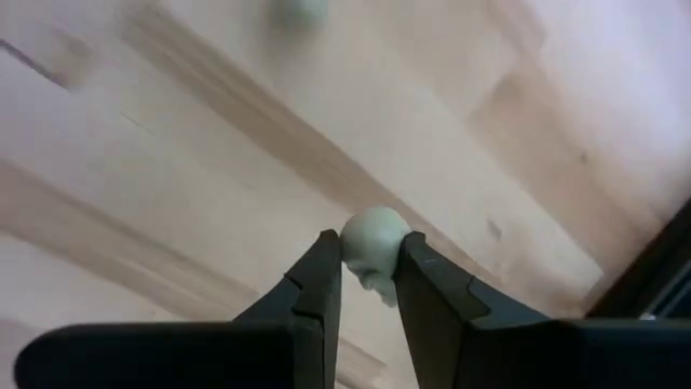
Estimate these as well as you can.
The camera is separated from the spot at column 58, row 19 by 113 mm.
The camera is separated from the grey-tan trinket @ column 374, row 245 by 105 mm.
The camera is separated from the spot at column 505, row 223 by 180 mm.
